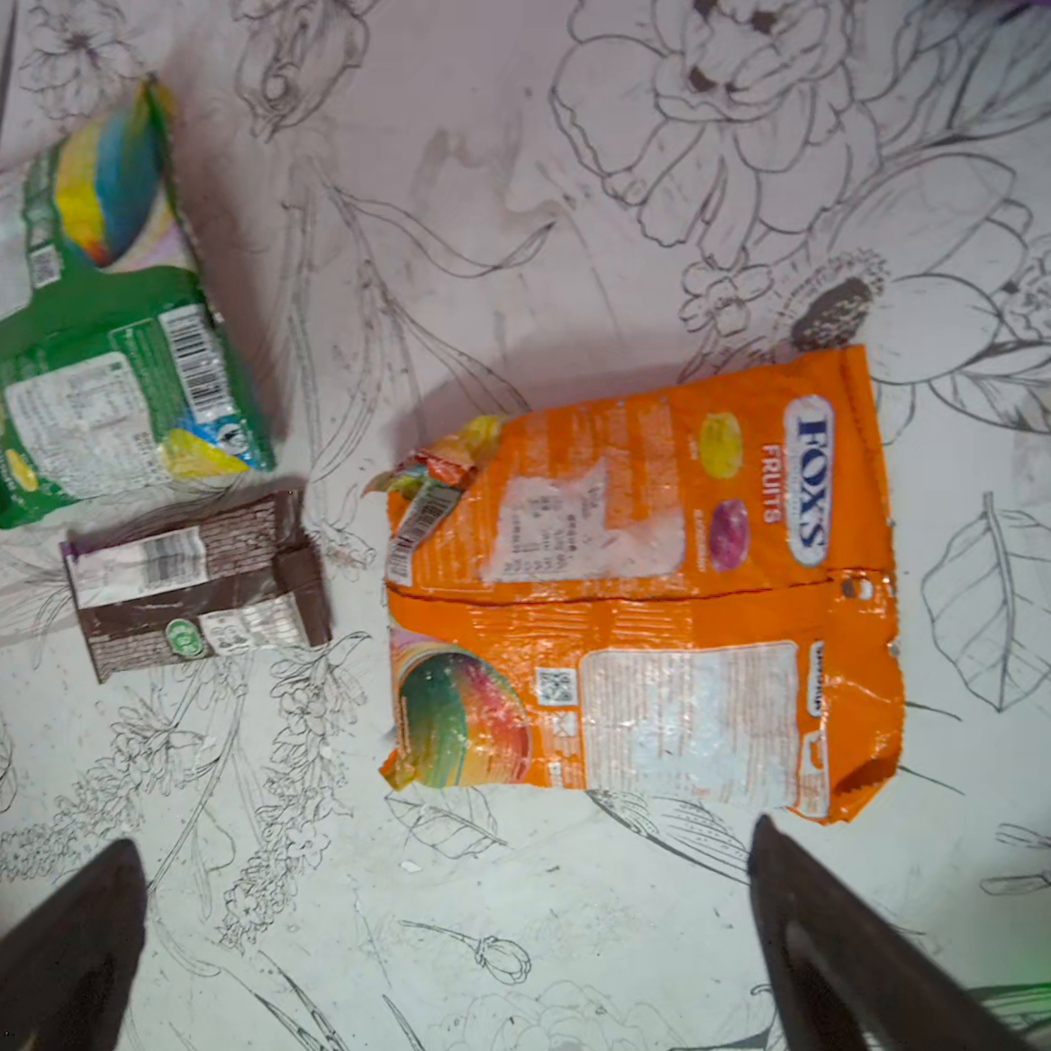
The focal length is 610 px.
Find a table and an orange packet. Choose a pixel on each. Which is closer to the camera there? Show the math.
Table: at (440, 235), depth ≈ 21.0 cm
Orange packet: at (645, 600), depth ≈ 17.2 cm
Depths: 17.2 < 21.0
Closer: orange packet
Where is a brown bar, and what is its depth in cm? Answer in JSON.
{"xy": [201, 596], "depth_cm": 23.8}
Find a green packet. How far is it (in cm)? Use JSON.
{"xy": [103, 327], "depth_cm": 21.6}
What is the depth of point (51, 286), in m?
0.218
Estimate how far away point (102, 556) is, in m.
0.255
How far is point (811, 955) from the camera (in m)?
0.080
